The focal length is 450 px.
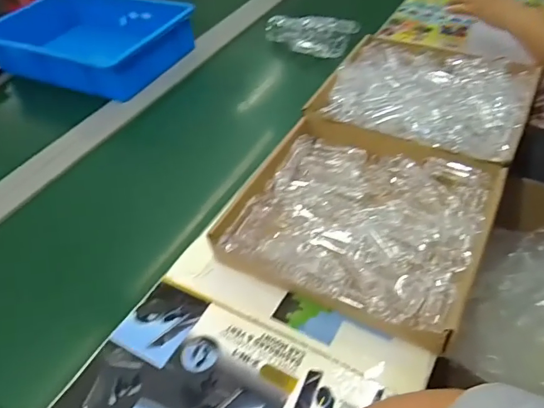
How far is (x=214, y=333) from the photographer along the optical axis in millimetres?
522

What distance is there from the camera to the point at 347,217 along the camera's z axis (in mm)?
565

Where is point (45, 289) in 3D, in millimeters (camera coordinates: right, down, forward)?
(-392, 148, 815)

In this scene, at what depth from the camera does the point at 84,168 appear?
0.845 metres

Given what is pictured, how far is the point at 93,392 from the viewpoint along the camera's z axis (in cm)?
49.6

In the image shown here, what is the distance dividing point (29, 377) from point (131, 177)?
0.382m

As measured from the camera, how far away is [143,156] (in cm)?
89.9

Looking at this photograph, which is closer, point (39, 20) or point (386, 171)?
point (386, 171)

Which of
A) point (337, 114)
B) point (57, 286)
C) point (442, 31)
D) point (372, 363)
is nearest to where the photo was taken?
point (372, 363)

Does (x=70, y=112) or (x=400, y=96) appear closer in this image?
(x=400, y=96)

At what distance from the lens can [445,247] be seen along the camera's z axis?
524mm

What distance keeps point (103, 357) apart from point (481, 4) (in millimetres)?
878

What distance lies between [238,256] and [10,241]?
1.440 ft

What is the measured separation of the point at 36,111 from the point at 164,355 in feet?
2.762

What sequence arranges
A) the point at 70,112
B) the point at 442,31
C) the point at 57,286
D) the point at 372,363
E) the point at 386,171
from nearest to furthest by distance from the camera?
the point at 372,363 < the point at 386,171 < the point at 57,286 < the point at 442,31 < the point at 70,112

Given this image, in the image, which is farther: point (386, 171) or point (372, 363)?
point (386, 171)

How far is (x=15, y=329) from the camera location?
786 millimetres

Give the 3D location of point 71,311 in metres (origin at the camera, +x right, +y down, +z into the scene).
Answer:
(-0.359, 0.194, 0.841)

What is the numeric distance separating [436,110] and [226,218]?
368 millimetres

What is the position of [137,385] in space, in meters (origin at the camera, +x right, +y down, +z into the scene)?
(-0.142, 0.193, 0.495)

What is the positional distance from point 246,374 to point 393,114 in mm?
435

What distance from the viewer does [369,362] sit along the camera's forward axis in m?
0.476

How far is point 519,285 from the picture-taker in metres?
0.706
